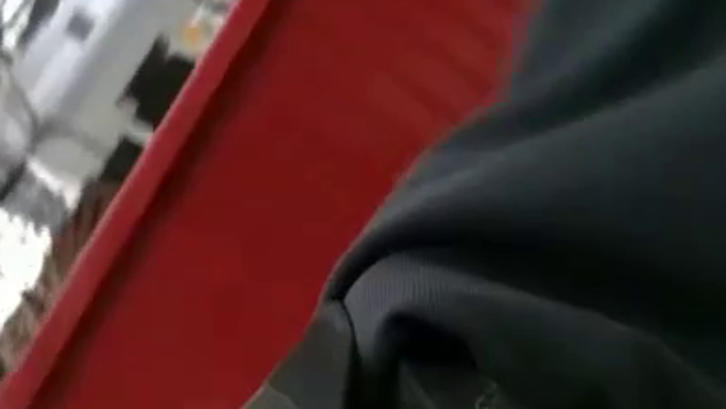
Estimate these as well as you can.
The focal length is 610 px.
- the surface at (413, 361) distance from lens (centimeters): 8.3
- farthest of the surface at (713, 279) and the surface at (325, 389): surface at (713, 279)
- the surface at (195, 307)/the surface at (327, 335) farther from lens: surface at (195, 307)
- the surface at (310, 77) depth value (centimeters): 37.2
